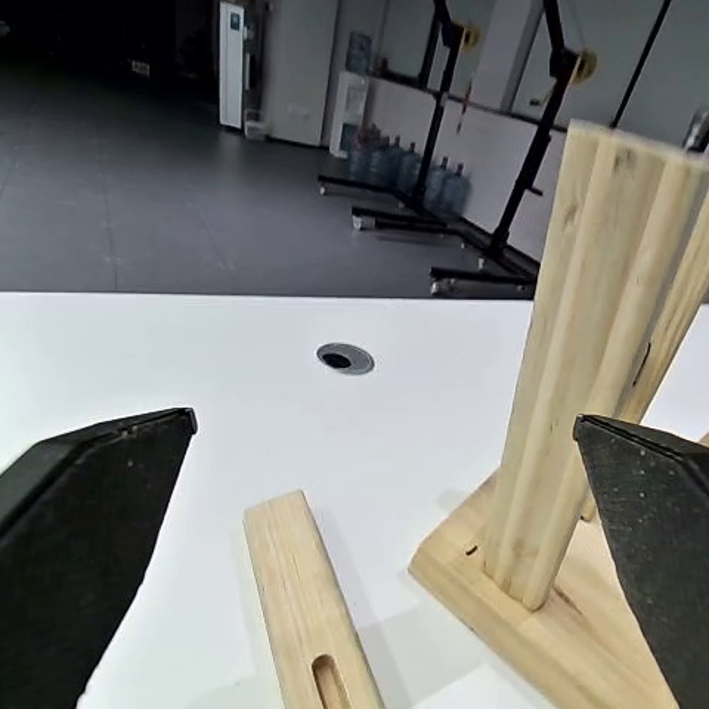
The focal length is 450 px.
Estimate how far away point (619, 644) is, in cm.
23.5
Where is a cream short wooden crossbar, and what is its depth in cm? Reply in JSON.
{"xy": [322, 665], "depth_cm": 20.0}
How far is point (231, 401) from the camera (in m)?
0.352
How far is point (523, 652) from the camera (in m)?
0.228
